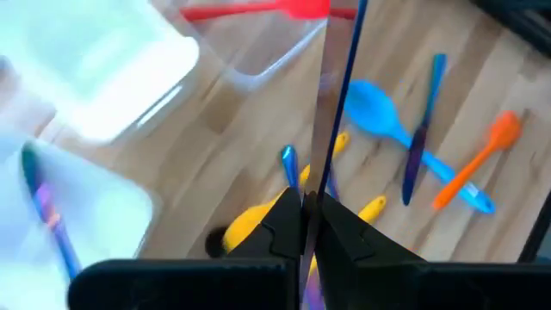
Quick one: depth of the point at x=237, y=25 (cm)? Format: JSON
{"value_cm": 36.7}
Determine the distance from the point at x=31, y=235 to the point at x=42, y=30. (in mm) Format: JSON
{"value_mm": 235}
